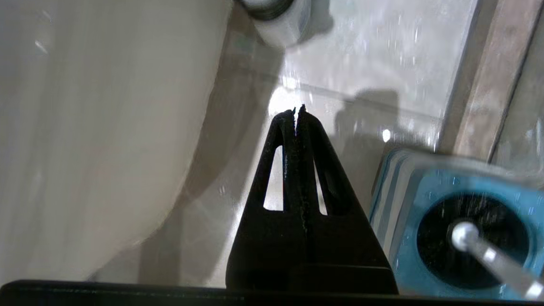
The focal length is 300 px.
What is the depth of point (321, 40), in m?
0.410
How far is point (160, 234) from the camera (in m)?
0.461
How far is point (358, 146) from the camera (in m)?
0.401
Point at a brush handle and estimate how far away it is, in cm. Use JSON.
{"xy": [498, 262], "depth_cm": 19.2}
